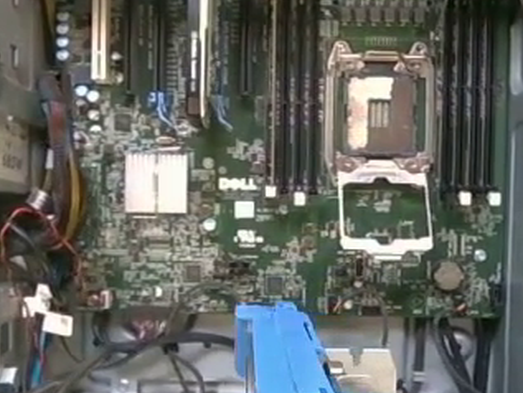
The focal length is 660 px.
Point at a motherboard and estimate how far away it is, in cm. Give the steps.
Location: (287, 71)
Edge pixels: (73, 92), (505, 102)
Size in pixels = √((505 - 73)² + (102 - 92)²) = 432 px
Actual size ≈ 31.0 cm
Distance = focal length · actual size / size in pixels = 660 · 31.0 / 432 = 47.4 cm
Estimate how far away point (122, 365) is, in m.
0.49
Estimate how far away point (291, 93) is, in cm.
46.8
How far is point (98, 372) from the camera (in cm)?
49.5
